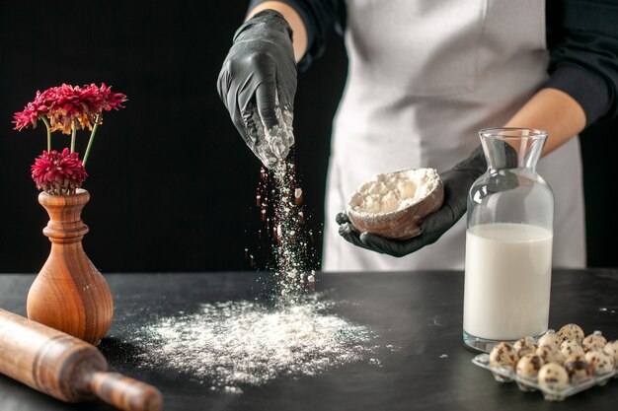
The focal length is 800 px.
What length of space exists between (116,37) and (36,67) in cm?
27

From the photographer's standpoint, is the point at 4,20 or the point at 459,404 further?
the point at 4,20

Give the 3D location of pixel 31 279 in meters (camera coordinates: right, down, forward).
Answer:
(-0.56, 0.15, 1.60)

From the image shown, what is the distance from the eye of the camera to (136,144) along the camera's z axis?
2.54 m

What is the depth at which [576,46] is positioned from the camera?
1740 millimetres

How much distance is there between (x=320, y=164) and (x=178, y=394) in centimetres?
161

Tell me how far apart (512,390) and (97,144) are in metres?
1.80

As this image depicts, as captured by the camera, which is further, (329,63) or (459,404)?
(329,63)

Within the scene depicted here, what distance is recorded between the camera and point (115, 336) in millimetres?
1275

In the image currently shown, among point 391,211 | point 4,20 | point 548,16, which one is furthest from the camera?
point 4,20

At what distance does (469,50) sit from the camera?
5.86 ft

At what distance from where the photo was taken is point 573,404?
101 centimetres

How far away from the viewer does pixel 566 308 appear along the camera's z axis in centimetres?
140

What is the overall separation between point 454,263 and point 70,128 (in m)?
1.00

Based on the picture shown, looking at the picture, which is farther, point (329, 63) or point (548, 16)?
point (329, 63)

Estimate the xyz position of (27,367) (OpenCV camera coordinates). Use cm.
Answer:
(-37, 21, 103)

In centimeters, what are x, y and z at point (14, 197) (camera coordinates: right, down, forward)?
(-95, -3, 256)

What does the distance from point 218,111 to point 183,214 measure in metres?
0.36

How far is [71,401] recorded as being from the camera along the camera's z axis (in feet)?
3.35

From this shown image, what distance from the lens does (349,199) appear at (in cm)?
135

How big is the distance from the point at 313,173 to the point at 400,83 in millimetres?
814

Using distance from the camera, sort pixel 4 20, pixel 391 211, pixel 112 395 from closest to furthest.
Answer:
pixel 112 395, pixel 391 211, pixel 4 20

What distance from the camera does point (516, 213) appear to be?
1157 mm
